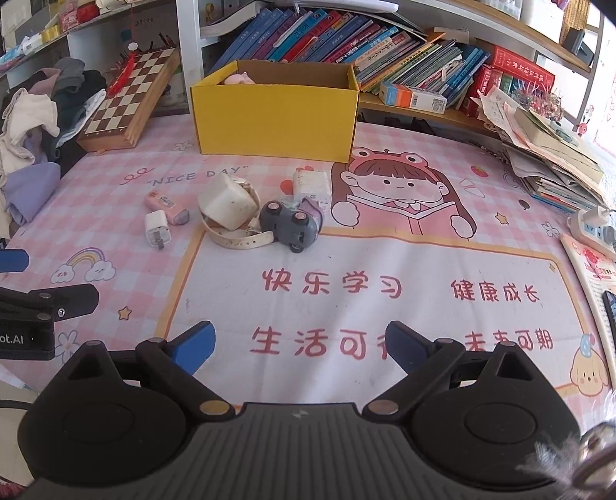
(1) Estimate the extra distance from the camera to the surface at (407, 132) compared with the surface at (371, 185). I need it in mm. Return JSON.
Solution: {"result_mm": 139}
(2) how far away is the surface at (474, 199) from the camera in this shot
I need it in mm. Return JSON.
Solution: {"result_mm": 383}
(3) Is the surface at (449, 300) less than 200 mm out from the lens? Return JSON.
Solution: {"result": false}
